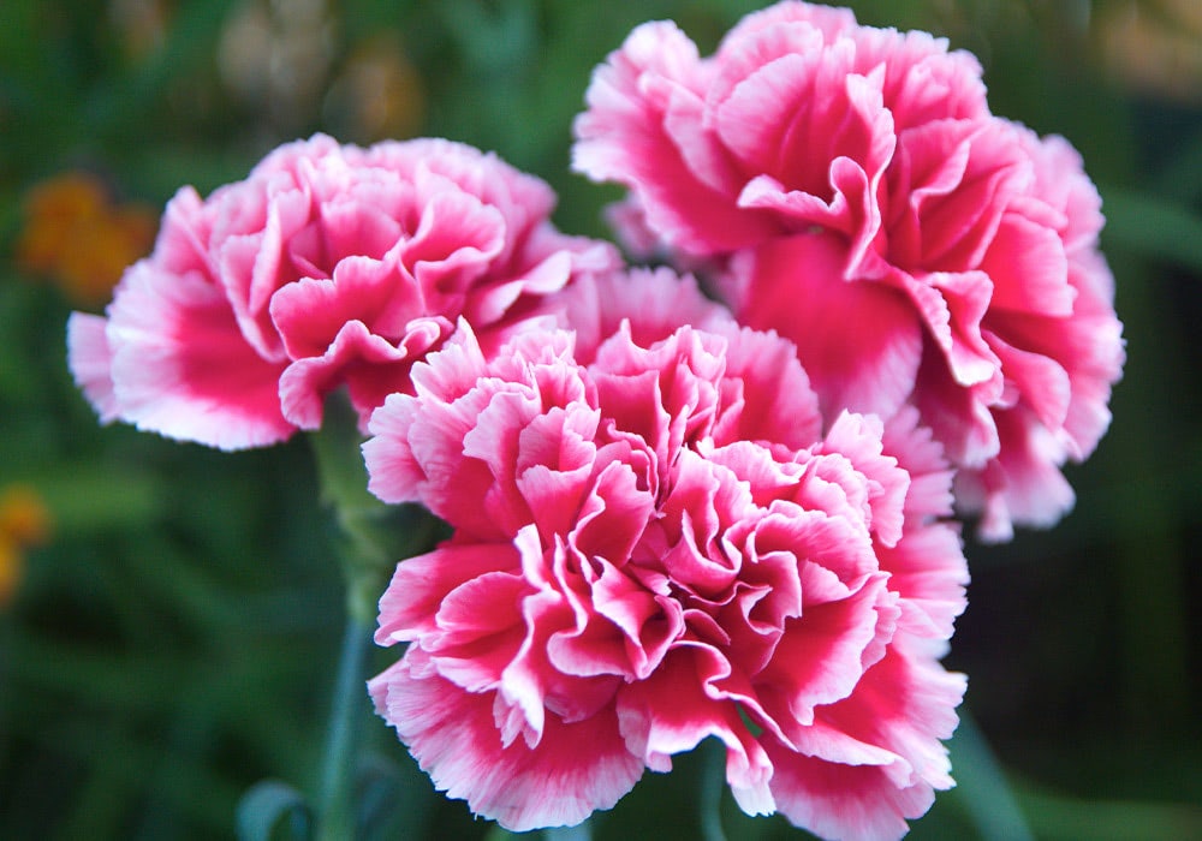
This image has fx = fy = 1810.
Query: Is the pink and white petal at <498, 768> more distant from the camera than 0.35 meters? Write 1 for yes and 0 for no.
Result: 0
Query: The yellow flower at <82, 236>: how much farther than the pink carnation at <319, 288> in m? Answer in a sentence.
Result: The depth offset of the yellow flower at <82, 236> relative to the pink carnation at <319, 288> is 0.211 meters.
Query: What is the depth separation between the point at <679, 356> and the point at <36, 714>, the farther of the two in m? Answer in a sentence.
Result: The front-to-back separation from the point at <679, 356> back to the point at <36, 714> is 0.232 meters.
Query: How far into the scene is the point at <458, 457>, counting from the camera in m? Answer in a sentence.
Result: Measured from the camera, the point at <458, 457> is 0.206 meters away.
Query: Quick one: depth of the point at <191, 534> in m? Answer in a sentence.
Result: The camera is separated from the point at <191, 534> by 0.482 meters.
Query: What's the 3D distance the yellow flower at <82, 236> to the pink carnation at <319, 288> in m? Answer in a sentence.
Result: The estimated distance from the pink carnation at <319, 288> to the yellow flower at <82, 236> is 0.230 meters.
